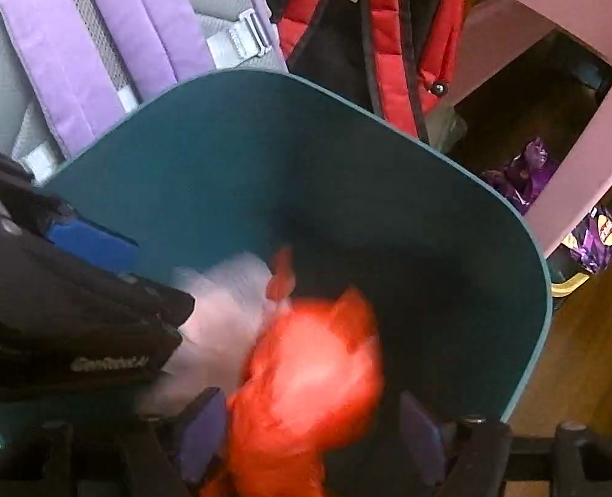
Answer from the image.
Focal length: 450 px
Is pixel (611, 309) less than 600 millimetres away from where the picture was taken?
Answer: no
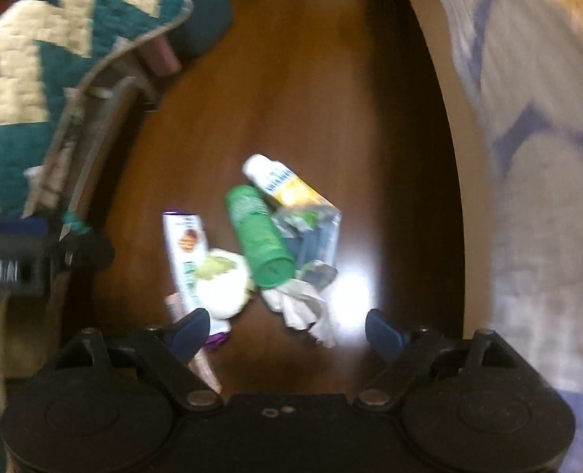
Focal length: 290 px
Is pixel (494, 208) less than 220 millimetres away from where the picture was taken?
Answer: yes
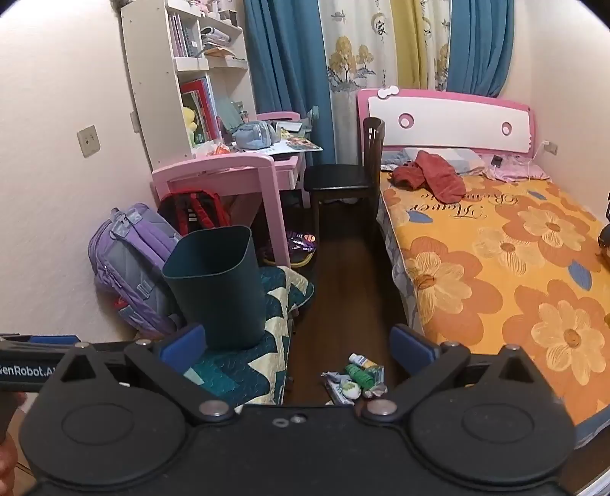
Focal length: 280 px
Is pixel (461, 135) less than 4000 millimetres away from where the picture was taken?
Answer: yes
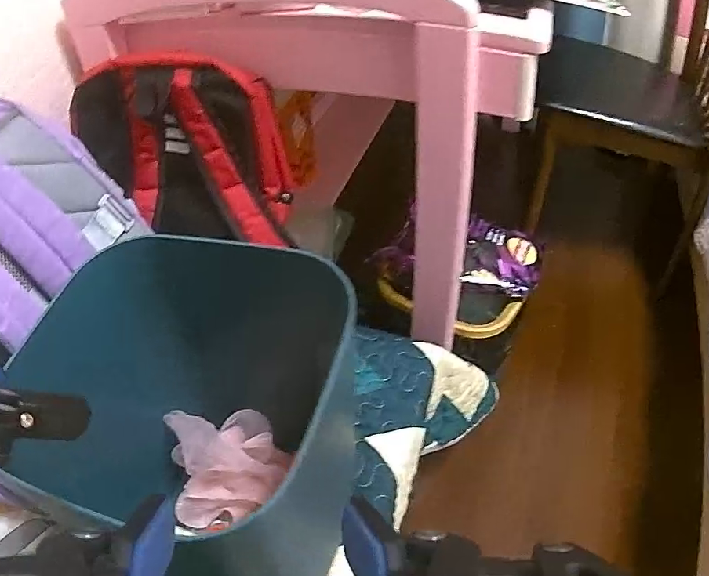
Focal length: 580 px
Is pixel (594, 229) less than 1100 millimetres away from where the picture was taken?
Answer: no
